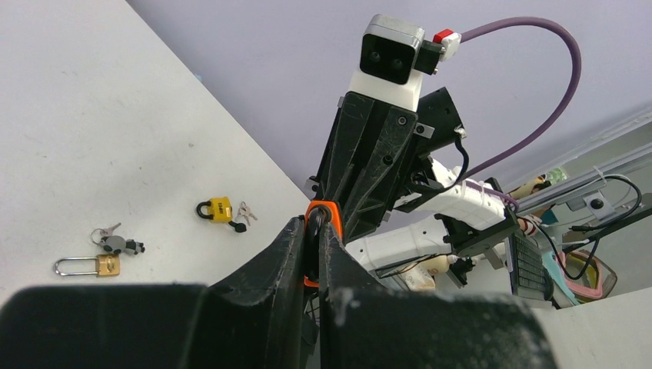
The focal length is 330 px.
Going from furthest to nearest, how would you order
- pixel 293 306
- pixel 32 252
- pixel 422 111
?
pixel 32 252
pixel 422 111
pixel 293 306

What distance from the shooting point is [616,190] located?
0.707 meters

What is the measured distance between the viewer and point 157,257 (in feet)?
1.705

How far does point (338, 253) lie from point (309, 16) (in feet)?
2.435

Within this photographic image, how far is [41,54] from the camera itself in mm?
534

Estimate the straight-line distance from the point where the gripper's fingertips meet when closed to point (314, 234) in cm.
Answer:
1.3

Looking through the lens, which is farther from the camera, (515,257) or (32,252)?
(515,257)

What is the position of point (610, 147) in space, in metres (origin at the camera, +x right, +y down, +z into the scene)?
(0.671, -0.096, 0.771)

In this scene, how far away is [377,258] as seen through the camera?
612 millimetres

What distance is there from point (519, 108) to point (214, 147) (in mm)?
699

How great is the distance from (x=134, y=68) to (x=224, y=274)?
452 millimetres

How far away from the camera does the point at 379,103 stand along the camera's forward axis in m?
0.255

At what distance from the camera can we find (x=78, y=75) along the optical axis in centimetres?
56.6

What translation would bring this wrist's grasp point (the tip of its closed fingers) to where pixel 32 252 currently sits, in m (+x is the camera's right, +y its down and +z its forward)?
(-0.353, 0.062, 0.255)

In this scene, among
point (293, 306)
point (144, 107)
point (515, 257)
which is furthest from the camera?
point (515, 257)

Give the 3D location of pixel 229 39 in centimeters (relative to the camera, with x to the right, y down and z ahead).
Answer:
(-22.5, -35.5, 78.7)

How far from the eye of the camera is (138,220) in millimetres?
526

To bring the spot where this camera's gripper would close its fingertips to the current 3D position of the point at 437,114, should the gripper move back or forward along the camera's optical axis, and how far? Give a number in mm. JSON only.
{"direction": "forward", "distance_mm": 173}

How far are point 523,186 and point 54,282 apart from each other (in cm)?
97.5

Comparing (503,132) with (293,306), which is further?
(503,132)

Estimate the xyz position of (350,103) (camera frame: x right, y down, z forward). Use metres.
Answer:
(0.020, -0.066, 0.256)

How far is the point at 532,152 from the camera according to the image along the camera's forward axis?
82.2 cm

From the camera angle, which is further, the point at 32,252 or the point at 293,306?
the point at 32,252

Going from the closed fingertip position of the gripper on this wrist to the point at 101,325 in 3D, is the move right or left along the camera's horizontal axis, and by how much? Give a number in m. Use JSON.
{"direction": "left", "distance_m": 0.016}

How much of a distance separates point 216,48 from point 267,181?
34.5 cm

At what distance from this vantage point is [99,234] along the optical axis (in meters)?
0.472

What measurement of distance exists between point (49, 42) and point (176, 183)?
30.9 centimetres
